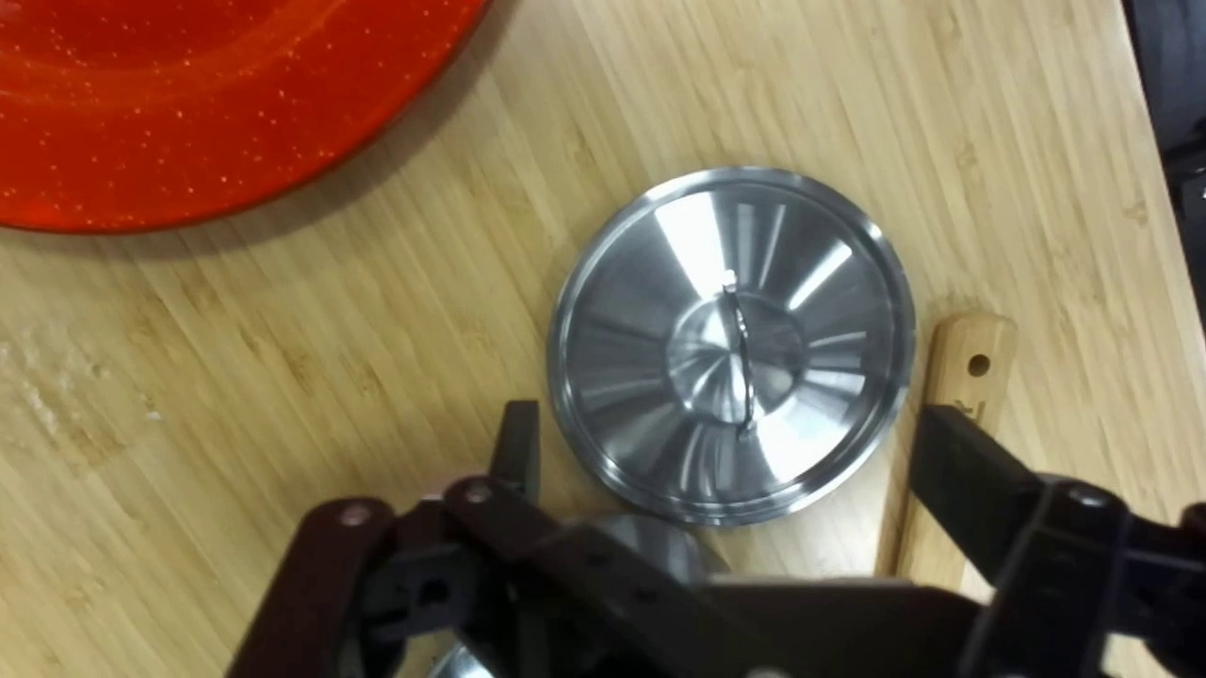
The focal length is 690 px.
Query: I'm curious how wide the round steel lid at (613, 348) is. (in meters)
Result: I'd estimate 0.122 m.
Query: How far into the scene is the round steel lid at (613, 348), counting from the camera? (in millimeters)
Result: 227 mm, roughly.
